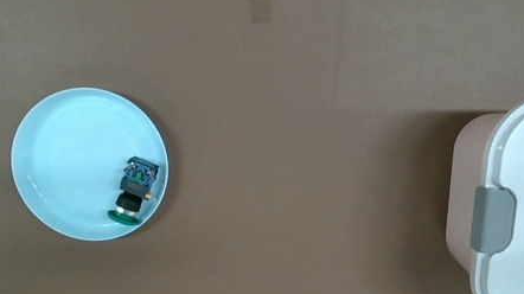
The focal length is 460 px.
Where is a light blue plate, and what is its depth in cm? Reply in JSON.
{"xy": [51, 155], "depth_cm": 55.6}
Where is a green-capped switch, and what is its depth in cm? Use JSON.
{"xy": [134, 190], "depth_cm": 54.1}
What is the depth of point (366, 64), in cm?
55.1
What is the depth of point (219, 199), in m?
0.578
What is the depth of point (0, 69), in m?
0.536
